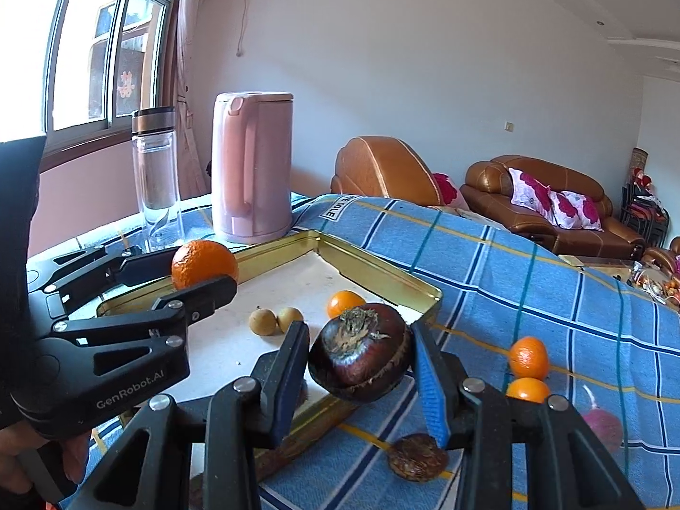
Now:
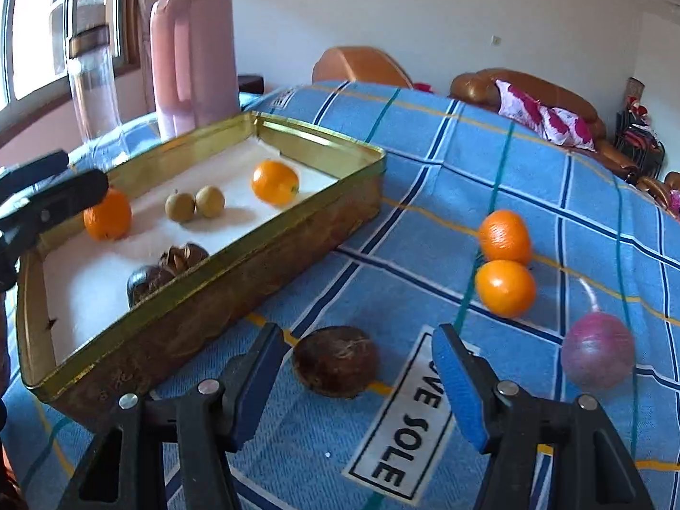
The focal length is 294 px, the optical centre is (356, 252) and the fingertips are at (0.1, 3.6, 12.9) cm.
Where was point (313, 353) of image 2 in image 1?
[407, 454]
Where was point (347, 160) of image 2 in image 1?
[405, 291]
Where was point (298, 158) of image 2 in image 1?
[358, 281]
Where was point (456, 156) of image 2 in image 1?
[489, 281]
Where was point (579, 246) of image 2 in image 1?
[586, 353]
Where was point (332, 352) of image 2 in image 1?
[420, 453]
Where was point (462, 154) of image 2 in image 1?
[494, 279]
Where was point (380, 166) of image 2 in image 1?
[438, 304]
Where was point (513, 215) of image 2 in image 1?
[536, 341]
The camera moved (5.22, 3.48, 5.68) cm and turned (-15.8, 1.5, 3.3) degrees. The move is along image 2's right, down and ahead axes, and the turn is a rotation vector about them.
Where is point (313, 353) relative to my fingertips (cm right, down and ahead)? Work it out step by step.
In image 1: (407, 454)
Lens distortion: too large to triangulate
Estimated depth ≈ 12.4 cm
Right of the camera ≈ -1.9 cm
Down from the camera ≈ 4.5 cm
From the fingertips = (right, down, depth) - fingertips = (-1.9, 4.5, 12.4) - (0.1, 3.6, 12.9) = (-2.0, 0.9, -0.5) cm
Would the fingertips close on that exact spot? maybe
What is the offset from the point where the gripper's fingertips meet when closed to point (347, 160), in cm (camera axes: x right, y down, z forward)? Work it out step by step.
In image 1: (405, 291)
Lens distortion: small
Corrected for the turn = (405, 291) rotated by (15.8, -1.5, -3.3) degrees = (397, 207)
Parallax in x = 397 - 347 = 50 px
Pixels from centre = 397 - 356 = 41 px
Depth = (focal length * move right - pixels from centre * move ahead) / parallax = (294 * 5.22 - 41 * 5.68) / 50 = (1534.68 - 232.88) / 50 = 1301.8 / 50 = 26.0 cm
Right of the camera ≈ -0.8 cm
Down from the camera ≈ -8.5 cm
From the fingertips = (right, down, depth) - fingertips = (-0.8, -8.5, 26.0) - (0.1, 3.6, 12.9) = (-0.9, -12.1, 13.1) cm
Would the fingertips close on that exact spot? no
